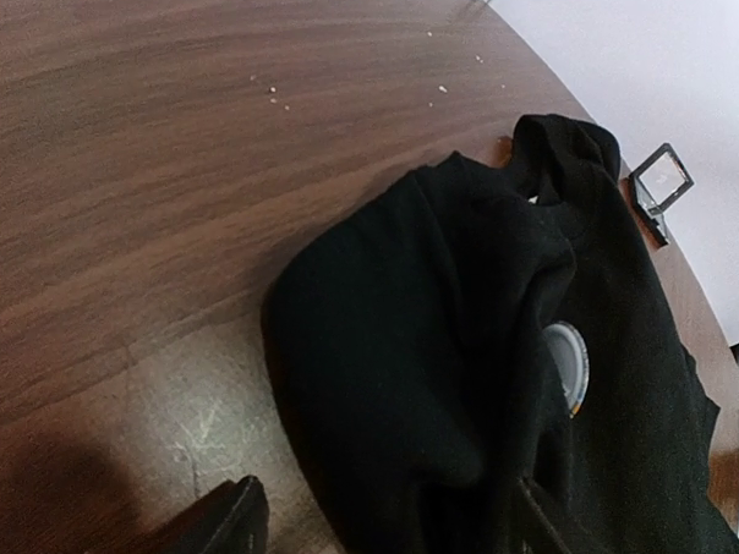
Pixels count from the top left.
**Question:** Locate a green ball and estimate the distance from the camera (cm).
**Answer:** Can't see any green ball.

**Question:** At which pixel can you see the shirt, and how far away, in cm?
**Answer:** <410, 349>, 14.4 centimeters

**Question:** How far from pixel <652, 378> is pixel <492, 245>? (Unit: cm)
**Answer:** 12.1

